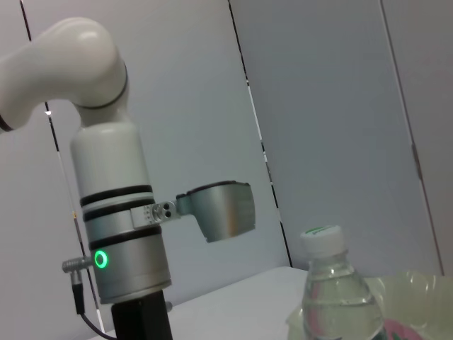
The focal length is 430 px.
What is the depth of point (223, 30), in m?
0.904
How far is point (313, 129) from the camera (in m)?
0.749
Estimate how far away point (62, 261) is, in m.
0.767
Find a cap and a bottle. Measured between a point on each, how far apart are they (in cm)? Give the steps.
Cap: at (323, 242), depth: about 31.6 cm
Bottle: at (340, 308), depth: about 31.8 cm
Difference across the image: about 5.0 cm
Depth difference = 31.8 - 31.6 = 0.2 cm
Distance = sqrt(difference across the image^2 + depth difference^2) = sqrt(5.0^2 + 0.2^2) = 5.0 cm
